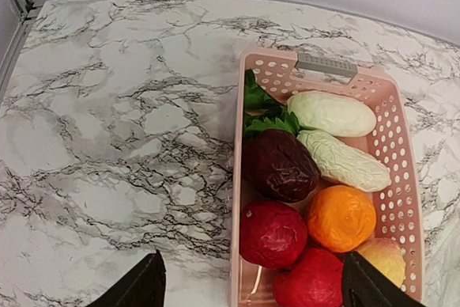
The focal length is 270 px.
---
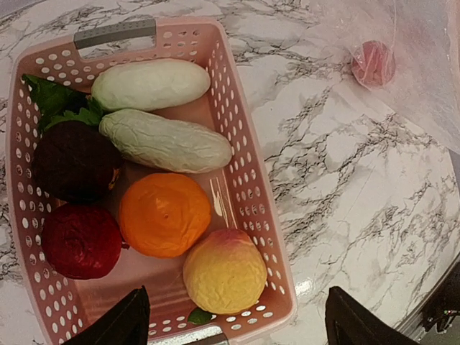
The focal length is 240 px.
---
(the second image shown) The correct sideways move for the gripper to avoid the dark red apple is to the right.
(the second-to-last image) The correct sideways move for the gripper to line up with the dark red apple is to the right.
